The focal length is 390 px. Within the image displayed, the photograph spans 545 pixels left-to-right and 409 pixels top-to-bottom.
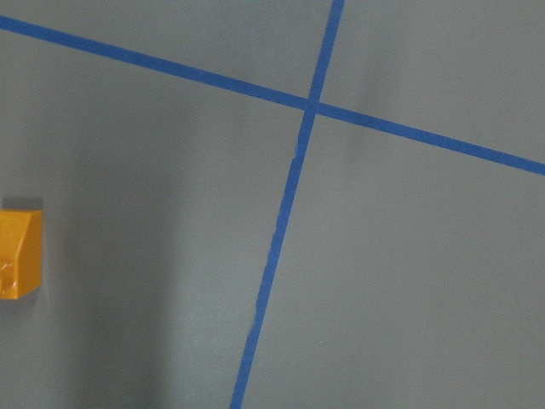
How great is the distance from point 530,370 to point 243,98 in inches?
14.63

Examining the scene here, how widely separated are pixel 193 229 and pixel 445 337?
0.25 m

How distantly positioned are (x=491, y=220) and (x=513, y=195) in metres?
0.03

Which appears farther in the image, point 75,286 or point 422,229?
point 422,229

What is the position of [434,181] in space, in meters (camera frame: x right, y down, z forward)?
(0.143, -0.019, 0.350)

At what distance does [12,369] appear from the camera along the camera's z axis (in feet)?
1.08

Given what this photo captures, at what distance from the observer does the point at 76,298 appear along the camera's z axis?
330mm

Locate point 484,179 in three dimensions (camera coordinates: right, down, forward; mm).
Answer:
(190, -21, 354)

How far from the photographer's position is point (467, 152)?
0.35m

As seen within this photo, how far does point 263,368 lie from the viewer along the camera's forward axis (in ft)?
1.15

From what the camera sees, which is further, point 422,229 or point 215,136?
point 422,229

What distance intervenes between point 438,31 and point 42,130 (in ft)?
1.11

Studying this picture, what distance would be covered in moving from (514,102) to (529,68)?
32 millimetres

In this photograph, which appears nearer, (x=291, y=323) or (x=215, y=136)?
(x=215, y=136)

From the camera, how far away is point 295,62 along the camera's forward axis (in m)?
0.33

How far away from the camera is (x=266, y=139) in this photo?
0.33m

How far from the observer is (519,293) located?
1.208ft

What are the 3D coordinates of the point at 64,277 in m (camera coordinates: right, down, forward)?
(-0.174, 0.062, 0.327)

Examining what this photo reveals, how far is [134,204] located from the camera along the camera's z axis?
327 millimetres

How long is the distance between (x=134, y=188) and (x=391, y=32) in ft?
0.83

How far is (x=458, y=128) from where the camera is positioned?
0.35m
